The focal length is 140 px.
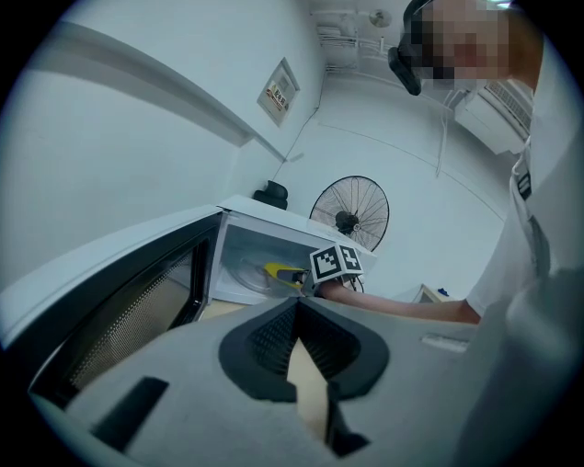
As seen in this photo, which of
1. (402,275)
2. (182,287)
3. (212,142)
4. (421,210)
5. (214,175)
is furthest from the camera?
(402,275)

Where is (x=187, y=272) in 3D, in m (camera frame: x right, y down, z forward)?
(-0.171, 0.064, 0.193)

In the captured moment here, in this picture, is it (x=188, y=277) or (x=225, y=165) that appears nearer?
(x=188, y=277)

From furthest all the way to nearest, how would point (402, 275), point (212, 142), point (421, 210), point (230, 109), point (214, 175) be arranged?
point (402, 275) > point (421, 210) > point (214, 175) > point (212, 142) > point (230, 109)

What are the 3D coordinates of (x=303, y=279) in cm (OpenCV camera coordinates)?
(2.4, 10.3, 29.7)

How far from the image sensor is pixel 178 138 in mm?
635

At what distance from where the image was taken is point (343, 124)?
1418 millimetres

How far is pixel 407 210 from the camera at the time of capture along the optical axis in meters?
1.301

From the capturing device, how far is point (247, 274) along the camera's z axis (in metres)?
0.422

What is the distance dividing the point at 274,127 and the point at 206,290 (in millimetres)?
1460

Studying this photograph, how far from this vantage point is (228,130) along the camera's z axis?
36.26 inches

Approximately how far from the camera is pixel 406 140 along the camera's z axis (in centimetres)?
118.5

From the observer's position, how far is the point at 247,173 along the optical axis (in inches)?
49.84

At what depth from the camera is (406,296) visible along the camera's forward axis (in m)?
1.394

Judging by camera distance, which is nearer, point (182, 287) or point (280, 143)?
point (182, 287)

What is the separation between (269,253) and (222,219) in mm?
366

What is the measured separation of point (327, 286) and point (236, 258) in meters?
0.340

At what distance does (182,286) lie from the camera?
0.185m

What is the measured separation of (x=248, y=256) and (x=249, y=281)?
0.151 metres

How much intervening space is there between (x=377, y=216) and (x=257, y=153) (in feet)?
4.110

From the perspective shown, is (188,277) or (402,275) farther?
(402,275)

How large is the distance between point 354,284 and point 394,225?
1.528 m

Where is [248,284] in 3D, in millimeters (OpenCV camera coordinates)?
(-123, 146, 376)
